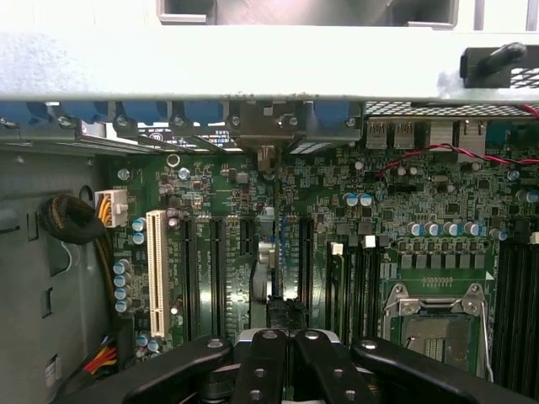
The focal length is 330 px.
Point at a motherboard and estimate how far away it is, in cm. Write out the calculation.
Position in the image: (384, 252)
Edge pixels: (113, 238), (498, 257)
Apparent span = √((498 - 113)² + (257 - 238)²) = 385 px
Physical span ≈ 27.3 cm
Distance = focal length × physical span / apparent span = 330 × 27.3 / 385 = 23.4 cm
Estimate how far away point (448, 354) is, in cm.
24.0
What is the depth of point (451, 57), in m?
0.077
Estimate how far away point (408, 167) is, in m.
0.225
